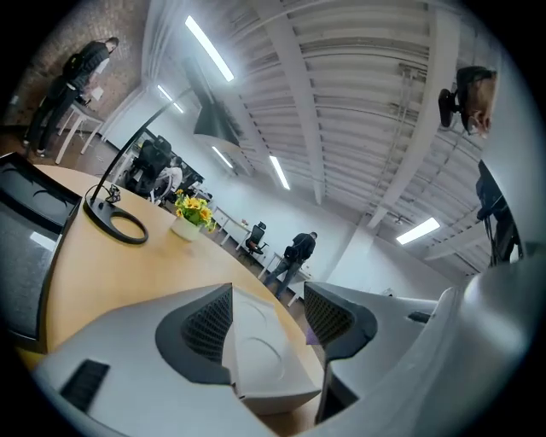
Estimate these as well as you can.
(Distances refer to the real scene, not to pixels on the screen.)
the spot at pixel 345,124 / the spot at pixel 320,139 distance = 0.6 m
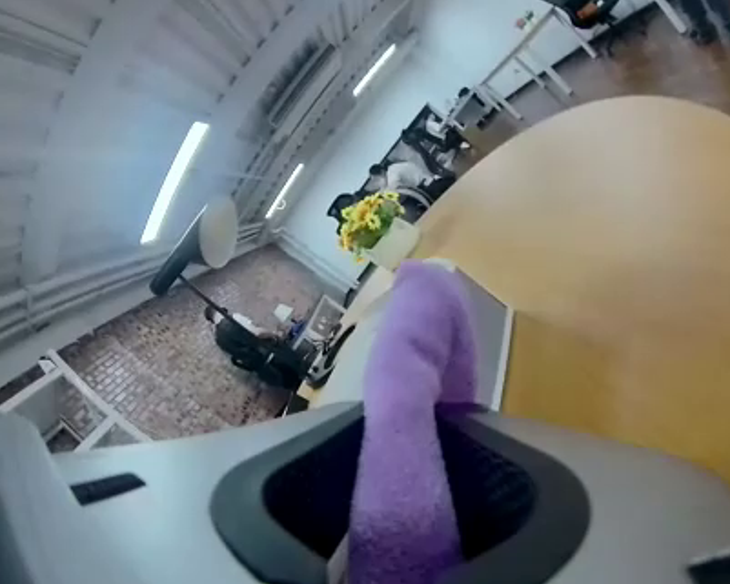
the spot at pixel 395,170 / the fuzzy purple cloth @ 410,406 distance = 3.0 m
